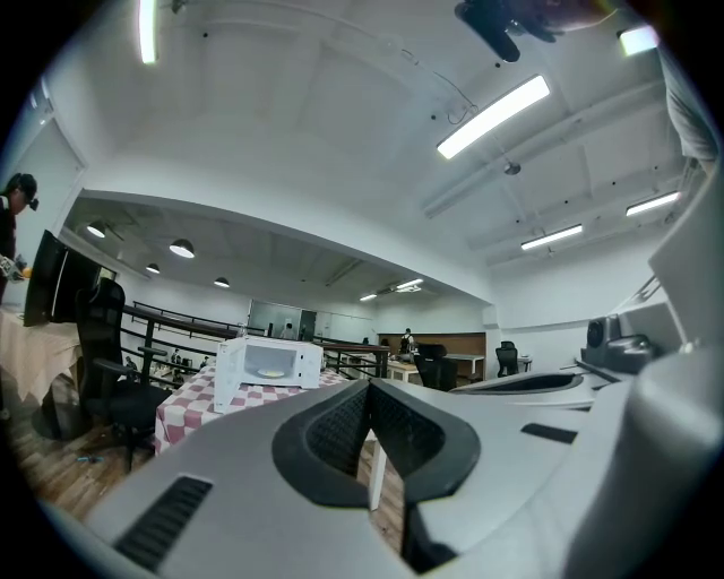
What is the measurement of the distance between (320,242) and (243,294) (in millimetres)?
4896

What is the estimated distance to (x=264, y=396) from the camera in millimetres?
672

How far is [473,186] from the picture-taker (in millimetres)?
2104

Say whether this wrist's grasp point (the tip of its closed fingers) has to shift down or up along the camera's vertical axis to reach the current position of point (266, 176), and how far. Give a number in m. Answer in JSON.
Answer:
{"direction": "up", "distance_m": 1.489}

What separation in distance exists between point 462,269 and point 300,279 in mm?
5362

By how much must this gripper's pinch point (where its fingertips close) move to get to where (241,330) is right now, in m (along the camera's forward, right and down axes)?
(0.941, -0.882, 0.207)

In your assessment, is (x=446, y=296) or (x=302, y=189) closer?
(x=302, y=189)

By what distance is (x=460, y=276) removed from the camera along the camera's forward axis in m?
3.244

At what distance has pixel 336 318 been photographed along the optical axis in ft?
20.194

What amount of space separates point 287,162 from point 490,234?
4088 millimetres

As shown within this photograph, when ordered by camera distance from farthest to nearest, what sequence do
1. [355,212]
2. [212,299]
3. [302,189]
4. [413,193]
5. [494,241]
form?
[212,299] > [494,241] > [413,193] > [355,212] > [302,189]

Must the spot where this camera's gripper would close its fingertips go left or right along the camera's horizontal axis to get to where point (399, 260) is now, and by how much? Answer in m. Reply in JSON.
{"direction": "right", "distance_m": 0.507}

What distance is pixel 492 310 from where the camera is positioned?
3.881 meters

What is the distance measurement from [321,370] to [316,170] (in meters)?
2.513

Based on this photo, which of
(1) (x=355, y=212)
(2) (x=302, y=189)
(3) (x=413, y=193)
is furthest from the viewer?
(3) (x=413, y=193)

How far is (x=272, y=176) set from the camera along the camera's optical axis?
171.8cm

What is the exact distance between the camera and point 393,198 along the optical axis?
2651mm

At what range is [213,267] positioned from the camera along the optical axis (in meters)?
4.749

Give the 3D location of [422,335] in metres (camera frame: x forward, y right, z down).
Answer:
(5.847, 2.074, 1.473)

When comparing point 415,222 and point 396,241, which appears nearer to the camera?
point 396,241

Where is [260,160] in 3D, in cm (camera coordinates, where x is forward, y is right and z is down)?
(166.8, -133.7, -173.7)

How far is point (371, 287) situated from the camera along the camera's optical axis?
6.593 metres

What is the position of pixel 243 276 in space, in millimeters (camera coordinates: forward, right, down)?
(5259, -4227, -623)

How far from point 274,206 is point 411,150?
204.3 centimetres

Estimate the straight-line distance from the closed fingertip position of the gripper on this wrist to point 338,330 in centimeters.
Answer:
618.0

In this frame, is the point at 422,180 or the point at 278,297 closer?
the point at 422,180

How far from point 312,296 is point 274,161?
5.034 metres
